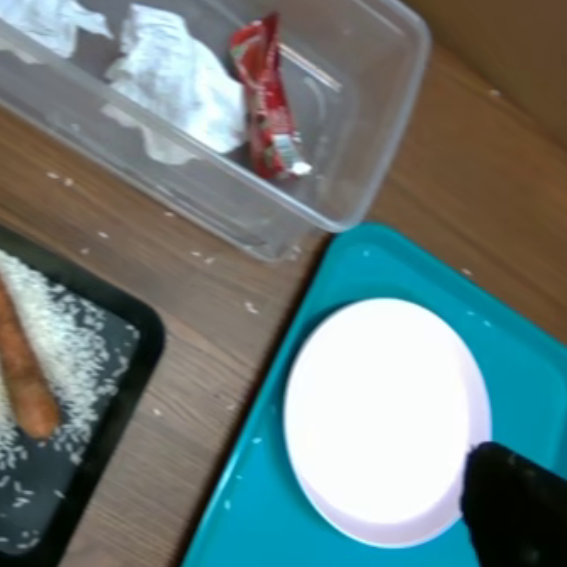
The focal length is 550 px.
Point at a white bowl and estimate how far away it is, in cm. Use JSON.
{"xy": [386, 413], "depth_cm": 44.2}
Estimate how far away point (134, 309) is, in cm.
38.9
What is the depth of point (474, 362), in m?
0.460
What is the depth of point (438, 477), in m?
0.447
